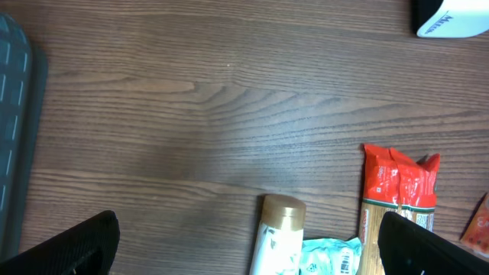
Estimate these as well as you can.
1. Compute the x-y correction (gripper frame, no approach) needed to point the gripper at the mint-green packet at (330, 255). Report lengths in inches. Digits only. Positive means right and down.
(3.8, 6.8)
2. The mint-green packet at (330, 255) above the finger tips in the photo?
no
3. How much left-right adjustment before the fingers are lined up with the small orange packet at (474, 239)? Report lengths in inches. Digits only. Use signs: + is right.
11.3
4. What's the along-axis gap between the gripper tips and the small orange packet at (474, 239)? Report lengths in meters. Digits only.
0.150
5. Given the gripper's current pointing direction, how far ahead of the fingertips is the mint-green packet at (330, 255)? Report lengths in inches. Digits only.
4.9
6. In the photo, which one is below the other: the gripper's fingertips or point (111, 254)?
point (111, 254)
